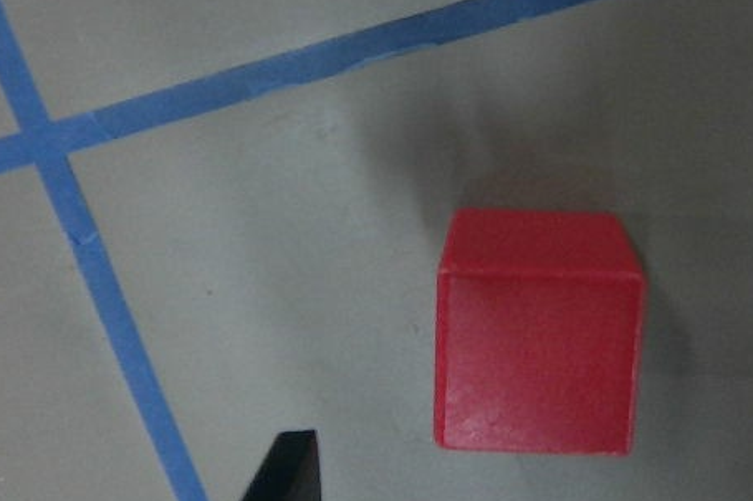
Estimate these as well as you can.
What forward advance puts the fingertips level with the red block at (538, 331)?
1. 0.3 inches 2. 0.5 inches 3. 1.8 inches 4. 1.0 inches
4.
